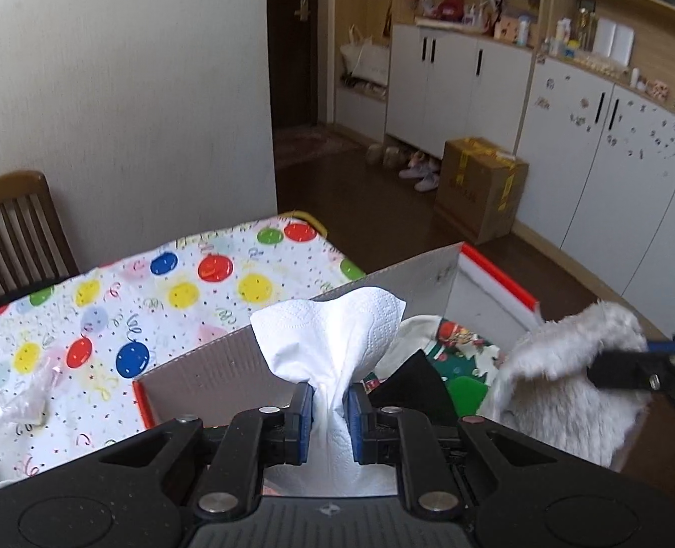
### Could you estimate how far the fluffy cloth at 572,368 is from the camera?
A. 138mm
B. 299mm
A

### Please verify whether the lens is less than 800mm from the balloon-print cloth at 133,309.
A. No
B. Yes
B

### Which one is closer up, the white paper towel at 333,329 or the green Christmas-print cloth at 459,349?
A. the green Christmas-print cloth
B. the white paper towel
B

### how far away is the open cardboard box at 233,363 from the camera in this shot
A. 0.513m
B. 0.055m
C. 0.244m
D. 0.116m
C

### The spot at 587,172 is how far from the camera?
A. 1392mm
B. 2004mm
A

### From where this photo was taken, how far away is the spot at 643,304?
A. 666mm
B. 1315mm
B

